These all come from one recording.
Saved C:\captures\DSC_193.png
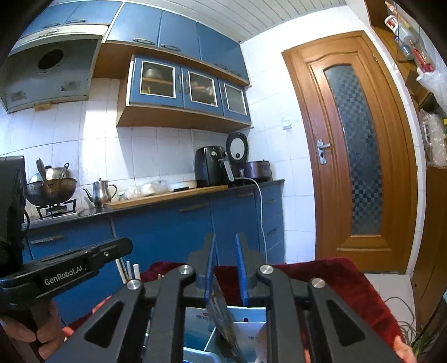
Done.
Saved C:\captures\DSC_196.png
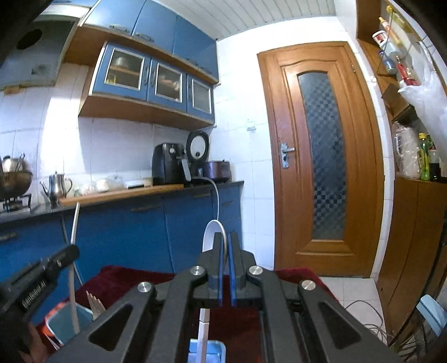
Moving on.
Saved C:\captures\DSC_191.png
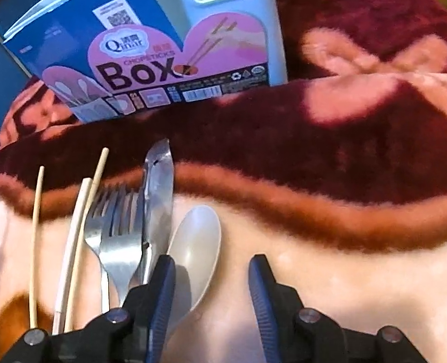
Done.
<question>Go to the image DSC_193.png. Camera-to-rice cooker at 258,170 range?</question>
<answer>128.3 cm</answer>
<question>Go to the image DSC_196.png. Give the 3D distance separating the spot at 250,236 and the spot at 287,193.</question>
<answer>49.0 cm</answer>
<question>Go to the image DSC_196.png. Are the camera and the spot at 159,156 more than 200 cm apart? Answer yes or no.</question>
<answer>no</answer>
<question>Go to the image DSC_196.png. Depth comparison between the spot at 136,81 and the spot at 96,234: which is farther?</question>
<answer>the spot at 136,81</answer>
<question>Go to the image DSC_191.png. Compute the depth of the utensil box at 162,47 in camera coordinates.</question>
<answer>15.3 cm</answer>
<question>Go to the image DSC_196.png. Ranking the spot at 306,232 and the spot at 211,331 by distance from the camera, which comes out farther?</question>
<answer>the spot at 306,232</answer>
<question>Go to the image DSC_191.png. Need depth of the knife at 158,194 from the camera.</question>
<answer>15.7 cm</answer>
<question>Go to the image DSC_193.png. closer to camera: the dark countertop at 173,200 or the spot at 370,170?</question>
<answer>the dark countertop at 173,200</answer>
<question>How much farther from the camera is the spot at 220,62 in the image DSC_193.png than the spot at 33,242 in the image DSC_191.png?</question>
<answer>95.9 cm</answer>
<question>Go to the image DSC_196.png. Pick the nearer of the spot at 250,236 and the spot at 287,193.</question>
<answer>the spot at 287,193</answer>
